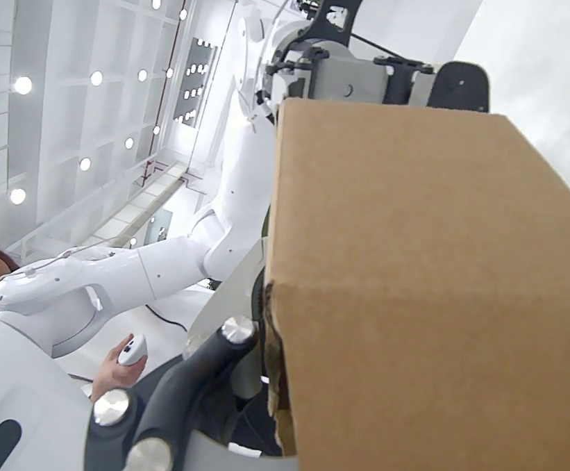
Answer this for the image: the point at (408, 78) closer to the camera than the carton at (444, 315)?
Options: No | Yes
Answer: No
